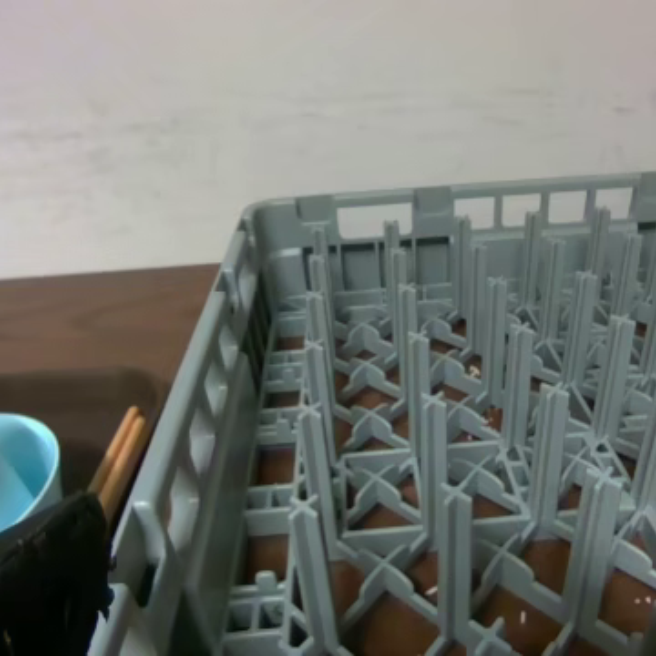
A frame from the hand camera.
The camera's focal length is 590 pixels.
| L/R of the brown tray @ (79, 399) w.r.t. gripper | Left. |
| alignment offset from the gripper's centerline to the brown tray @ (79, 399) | 21.9 cm left, then 14.8 cm down. |
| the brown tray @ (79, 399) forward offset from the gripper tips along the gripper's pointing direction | 28.1 cm. |
